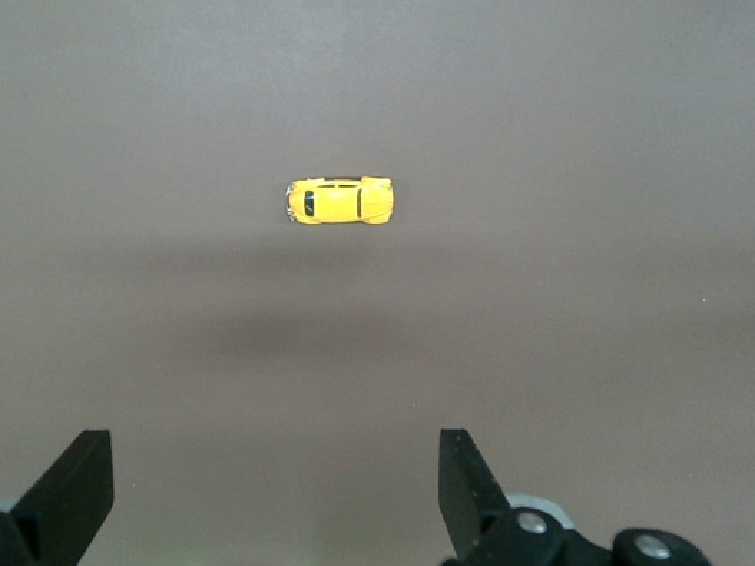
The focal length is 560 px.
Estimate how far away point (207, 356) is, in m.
0.61
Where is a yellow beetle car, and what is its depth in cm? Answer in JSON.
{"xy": [323, 199], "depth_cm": 55.1}
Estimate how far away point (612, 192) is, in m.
0.59
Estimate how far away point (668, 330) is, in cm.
62.1
